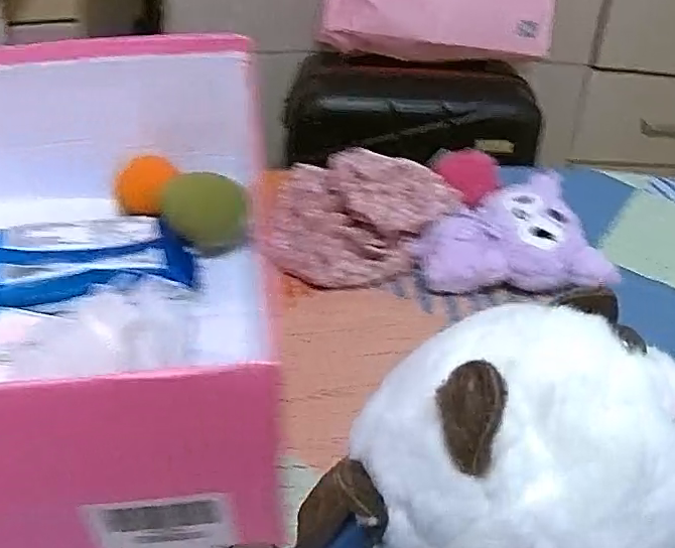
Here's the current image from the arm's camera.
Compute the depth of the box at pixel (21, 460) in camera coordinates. 21.4 centimetres.
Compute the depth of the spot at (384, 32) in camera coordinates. 98.8 centimetres.
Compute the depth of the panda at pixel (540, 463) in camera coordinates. 12.6 centimetres.
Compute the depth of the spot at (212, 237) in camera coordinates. 41.5 centimetres.
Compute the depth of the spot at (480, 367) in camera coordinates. 13.3 centimetres.
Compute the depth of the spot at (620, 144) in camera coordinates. 129.9 centimetres.
